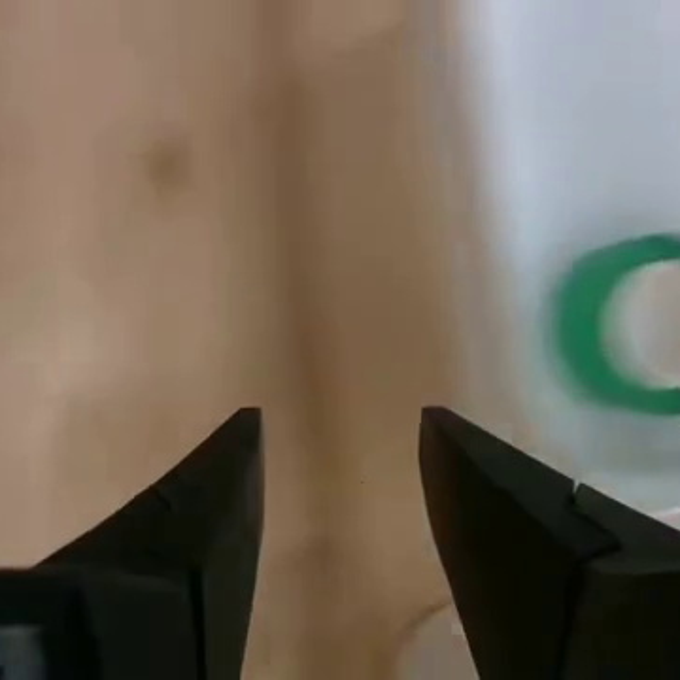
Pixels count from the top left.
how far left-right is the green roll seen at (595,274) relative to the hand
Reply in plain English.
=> 101mm right or so.
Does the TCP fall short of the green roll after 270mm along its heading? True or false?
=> false
